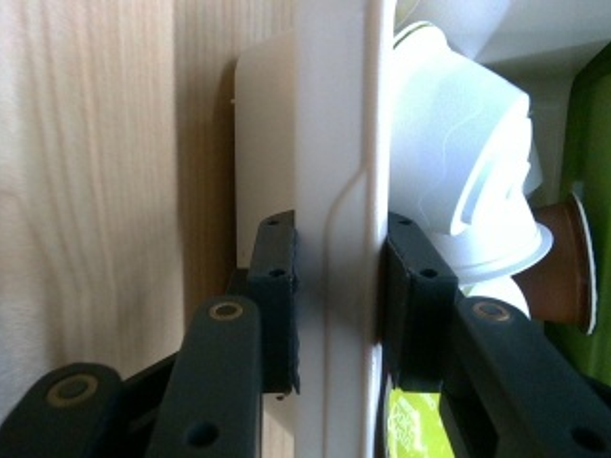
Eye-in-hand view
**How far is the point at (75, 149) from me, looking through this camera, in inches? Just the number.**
3.4

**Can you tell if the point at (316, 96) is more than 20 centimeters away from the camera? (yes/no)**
No.

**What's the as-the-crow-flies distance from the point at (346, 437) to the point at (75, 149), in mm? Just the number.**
85

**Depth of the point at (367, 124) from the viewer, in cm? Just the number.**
7.9

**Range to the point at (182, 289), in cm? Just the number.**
12.5

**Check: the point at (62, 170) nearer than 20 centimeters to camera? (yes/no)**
Yes.

